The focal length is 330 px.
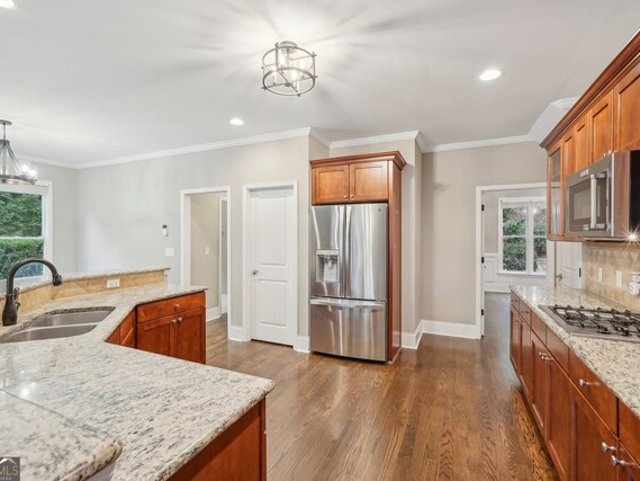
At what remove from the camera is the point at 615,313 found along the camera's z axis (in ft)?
7.02

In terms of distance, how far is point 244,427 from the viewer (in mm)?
1028

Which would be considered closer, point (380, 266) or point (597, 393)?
point (597, 393)

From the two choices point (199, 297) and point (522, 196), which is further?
point (522, 196)

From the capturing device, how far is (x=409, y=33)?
2.19 meters

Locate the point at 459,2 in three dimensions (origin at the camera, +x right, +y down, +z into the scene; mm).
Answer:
(799, -1365, 1916)

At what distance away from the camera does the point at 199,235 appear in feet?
17.1

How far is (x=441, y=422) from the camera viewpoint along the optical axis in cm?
253

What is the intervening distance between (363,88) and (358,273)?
1878mm

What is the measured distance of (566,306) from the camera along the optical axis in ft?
7.49

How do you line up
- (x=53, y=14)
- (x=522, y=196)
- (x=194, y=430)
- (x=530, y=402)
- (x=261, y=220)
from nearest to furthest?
(x=194, y=430) → (x=53, y=14) → (x=530, y=402) → (x=261, y=220) → (x=522, y=196)

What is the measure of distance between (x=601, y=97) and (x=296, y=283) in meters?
3.16

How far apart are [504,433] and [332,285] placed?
6.65 ft

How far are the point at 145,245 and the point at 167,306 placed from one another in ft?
10.0

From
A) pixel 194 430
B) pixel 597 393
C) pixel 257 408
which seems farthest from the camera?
pixel 597 393

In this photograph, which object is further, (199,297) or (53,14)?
(199,297)

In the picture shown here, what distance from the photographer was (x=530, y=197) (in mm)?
7741

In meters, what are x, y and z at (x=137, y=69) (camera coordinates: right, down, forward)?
(-1.48, -1.39, 2.60)

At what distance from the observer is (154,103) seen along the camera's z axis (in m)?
3.26

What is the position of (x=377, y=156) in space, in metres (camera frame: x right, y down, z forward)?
(0.64, -0.95, 3.70)

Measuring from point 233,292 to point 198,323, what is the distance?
1.32m

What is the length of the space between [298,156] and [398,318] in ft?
7.71

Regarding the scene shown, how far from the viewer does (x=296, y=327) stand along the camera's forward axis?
406 centimetres
